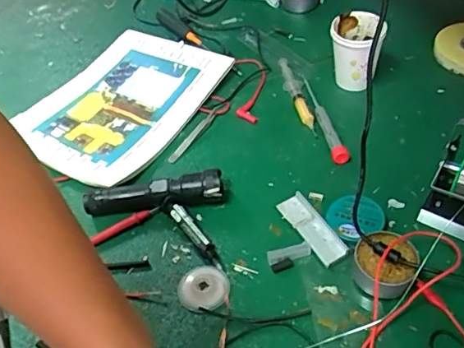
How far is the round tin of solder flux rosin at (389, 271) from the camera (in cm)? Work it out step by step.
Endpoints: (385, 231), (385, 299)
Actual size ≈ 6.9 cm
Size in pixels = 299 - 231 = 68 px
Focal length ≈ 510 px
Distance from the camera = focal length × actual size / size in pixels = 510 × 6.9 / 68 = 51.8 cm
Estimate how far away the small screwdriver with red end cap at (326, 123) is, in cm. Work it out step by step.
Endpoints: (303, 78), (345, 163)
Actual size ≈ 12.5 cm
Size in pixels = √((345 - 303)² + (163 - 78)²) = 95 px
Distance from the camera = focal length × actual size / size in pixels = 510 × 12.5 / 95 = 67.1 cm
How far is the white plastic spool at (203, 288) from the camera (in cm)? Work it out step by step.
Endpoints: (177, 288), (230, 288)
Actual size ≈ 5.5 cm
Size in pixels = 230 - 177 = 53 px
Distance from the camera = focal length × actual size / size in pixels = 510 × 5.5 / 53 = 52.9 cm
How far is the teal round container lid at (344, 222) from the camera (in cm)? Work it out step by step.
Endpoints: (324, 218), (385, 218)
Actual size ≈ 6.7 cm
Size in pixels = 385 - 324 = 61 px
Distance from the camera = focal length × actual size / size in pixels = 510 × 6.7 / 61 = 56.0 cm
